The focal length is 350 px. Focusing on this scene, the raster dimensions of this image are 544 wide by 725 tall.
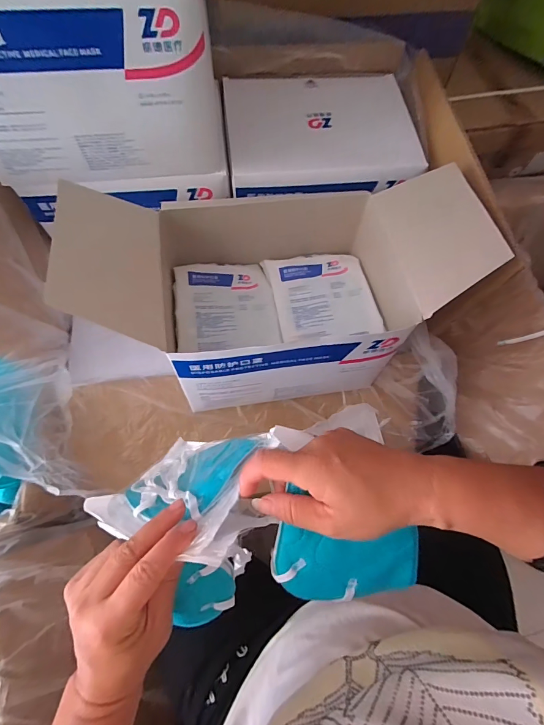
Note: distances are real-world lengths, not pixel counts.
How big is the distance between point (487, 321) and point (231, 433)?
478mm

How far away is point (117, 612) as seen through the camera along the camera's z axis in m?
0.217

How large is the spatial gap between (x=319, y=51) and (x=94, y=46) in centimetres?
34.4

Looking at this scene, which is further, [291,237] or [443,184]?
[291,237]

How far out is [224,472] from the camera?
0.959 feet

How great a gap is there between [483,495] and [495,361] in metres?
0.438

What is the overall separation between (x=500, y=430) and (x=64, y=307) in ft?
2.122

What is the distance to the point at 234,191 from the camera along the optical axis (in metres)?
0.476

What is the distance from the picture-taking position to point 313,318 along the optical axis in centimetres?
46.7

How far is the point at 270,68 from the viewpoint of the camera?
1.676 ft

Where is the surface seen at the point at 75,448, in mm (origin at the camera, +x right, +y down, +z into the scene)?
(-270, 118, 488)

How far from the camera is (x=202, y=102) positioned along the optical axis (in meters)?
0.371

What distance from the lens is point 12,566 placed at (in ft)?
1.382

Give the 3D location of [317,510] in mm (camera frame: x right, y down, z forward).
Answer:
(31, 100, 239)

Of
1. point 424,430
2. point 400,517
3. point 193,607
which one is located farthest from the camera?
point 424,430

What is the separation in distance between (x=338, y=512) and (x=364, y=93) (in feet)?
1.903

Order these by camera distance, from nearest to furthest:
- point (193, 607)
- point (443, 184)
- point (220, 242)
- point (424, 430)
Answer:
point (193, 607)
point (443, 184)
point (220, 242)
point (424, 430)

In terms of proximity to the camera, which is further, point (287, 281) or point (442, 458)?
point (287, 281)

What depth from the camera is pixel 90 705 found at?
234 millimetres

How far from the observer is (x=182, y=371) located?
1.208 feet

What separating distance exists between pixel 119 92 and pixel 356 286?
33.8 centimetres

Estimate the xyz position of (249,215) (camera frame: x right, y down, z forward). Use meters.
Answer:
(-0.031, -0.199, 0.483)

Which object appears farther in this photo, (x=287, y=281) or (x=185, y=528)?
(x=287, y=281)
